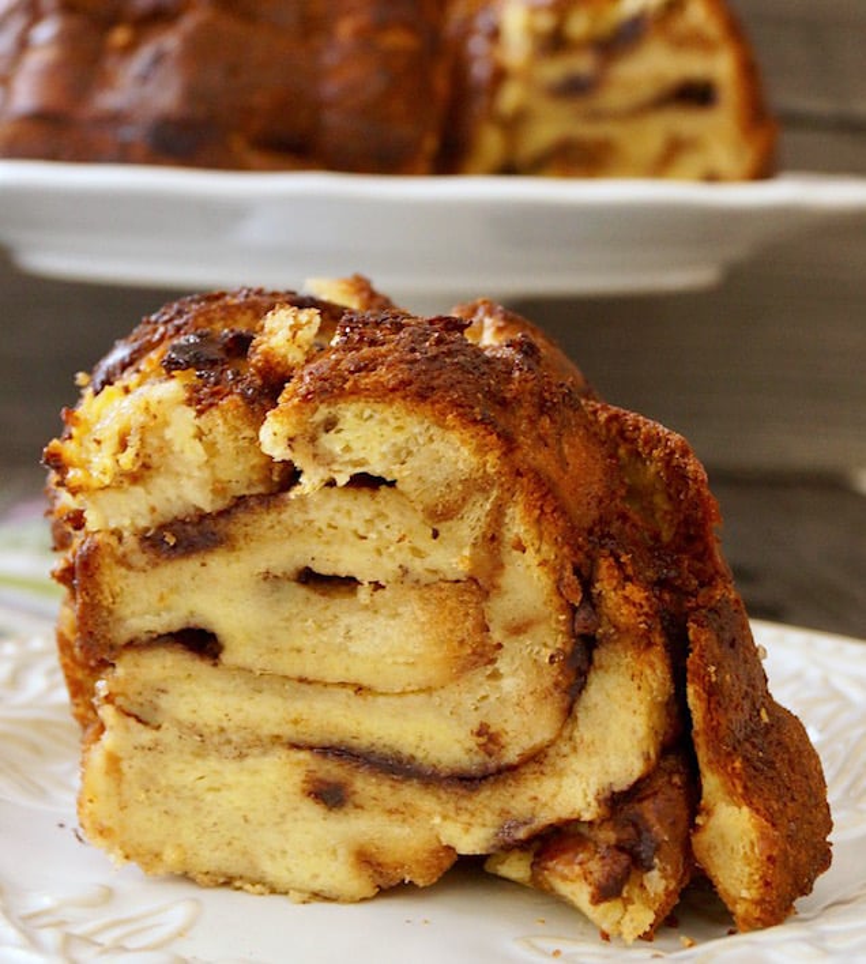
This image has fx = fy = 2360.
Query: Let me know the depth of the baked bread loaf at x=410, y=621. Report lengths in millimetres. Just the number.
Result: 312
Query: If you measured from the camera, would the point at x=38, y=652 or the point at x=554, y=538 be closer?
Result: point at x=554, y=538
Query: What is the direct line distance between the point at x=414, y=360 and the baked bread loaf at x=410, y=621 in millimetres? Just the number.
Result: 35
Query: What's the distance to the point at x=433, y=703 from the camera position in millimetres? Just the number.
Result: 316
Query: Distance from the point at x=554, y=538 to the point at x=38, y=652 in millimetres? Just the number.
Result: 133
Query: Range to the point at x=414, y=360 in millimetres? Just the number.
Result: 304
